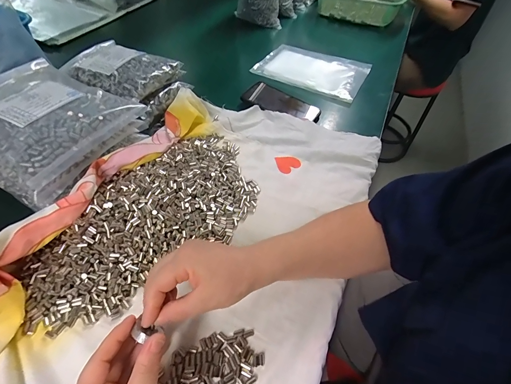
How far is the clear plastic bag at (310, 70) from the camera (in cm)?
68.4
